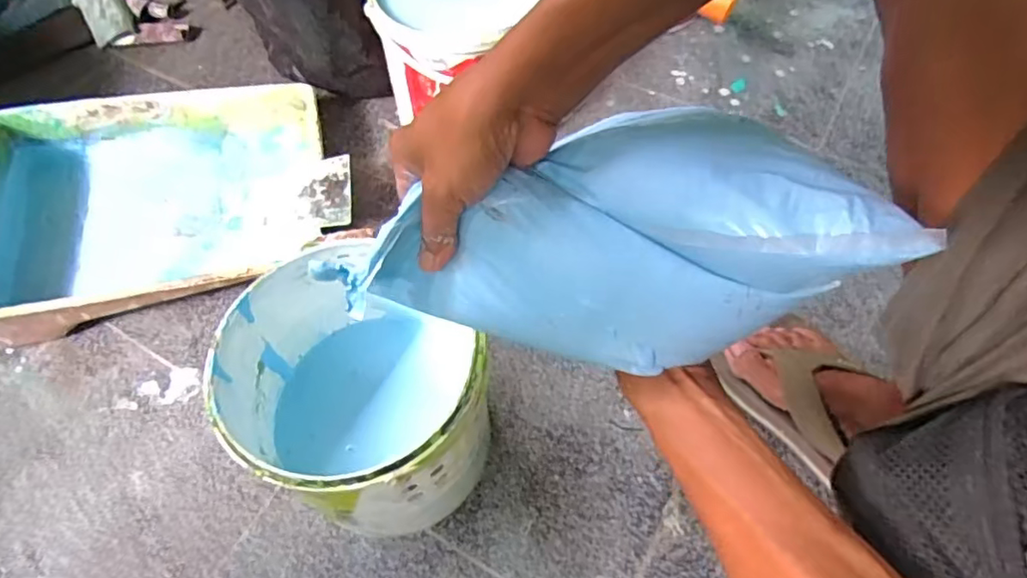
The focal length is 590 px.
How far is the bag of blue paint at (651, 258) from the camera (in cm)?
31.3
